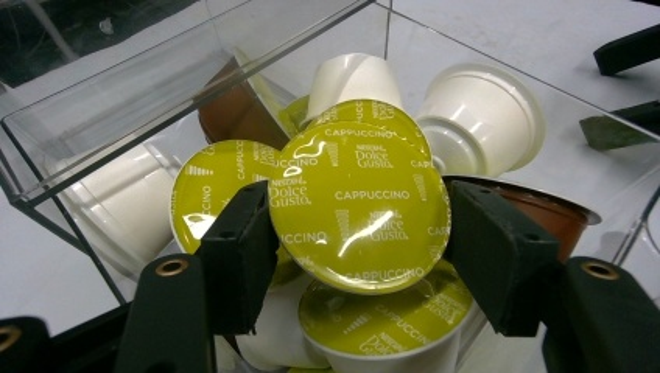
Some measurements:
Input: depth from camera for the brown capsule seen at 234,112
[a] 0.14 m
[b] 0.21 m
Output: a
Input: Can you measure point 125,142 to the brown capsule seen at 234,112?
[a] 0.02 m
[b] 0.04 m
[c] 0.01 m
Output: b
Input: How far away from the viewer does point 544,216 sit?
[a] 0.44 m
[b] 0.06 m
[c] 0.11 m
[d] 0.22 m
Output: c
